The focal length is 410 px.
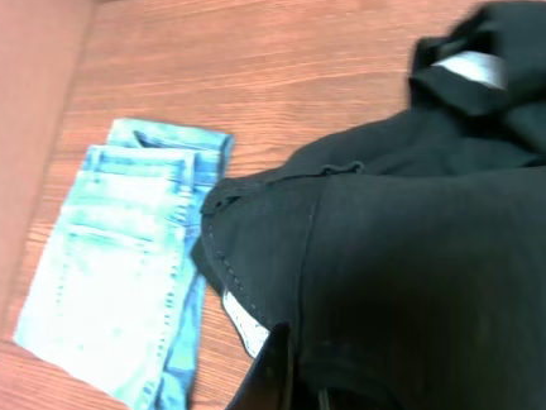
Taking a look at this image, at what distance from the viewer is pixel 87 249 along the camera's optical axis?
0.530 m

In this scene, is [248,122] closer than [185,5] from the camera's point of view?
Yes

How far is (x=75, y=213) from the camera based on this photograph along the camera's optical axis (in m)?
0.555

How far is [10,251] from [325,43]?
53.2 cm

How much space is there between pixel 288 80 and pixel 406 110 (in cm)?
16.5

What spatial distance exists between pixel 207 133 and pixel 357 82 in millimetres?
189

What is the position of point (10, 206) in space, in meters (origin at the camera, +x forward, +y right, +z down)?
(0.621, -0.376, 0.002)

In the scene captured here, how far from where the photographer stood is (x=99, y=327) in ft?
1.610

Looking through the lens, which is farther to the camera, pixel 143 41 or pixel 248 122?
pixel 143 41

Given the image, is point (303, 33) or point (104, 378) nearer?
point (104, 378)

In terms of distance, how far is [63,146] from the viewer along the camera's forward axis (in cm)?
65.7

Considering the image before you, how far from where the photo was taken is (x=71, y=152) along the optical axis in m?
0.644

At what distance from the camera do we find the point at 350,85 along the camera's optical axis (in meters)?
0.457

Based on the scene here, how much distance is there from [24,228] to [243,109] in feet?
1.268

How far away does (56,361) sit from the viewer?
50.8 cm

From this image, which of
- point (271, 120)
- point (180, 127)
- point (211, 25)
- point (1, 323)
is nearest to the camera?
point (271, 120)

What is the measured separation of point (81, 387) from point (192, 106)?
1.242ft

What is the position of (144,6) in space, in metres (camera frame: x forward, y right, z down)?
(0.656, -0.200, -0.311)

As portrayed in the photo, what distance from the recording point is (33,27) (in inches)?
24.78

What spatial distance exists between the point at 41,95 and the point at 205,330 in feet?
1.477

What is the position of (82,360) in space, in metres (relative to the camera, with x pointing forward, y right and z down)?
(0.490, -0.217, 0.178)

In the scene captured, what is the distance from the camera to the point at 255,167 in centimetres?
48.5

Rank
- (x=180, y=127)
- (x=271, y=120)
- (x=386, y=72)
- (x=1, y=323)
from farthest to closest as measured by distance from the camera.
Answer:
1. (x=1, y=323)
2. (x=180, y=127)
3. (x=271, y=120)
4. (x=386, y=72)
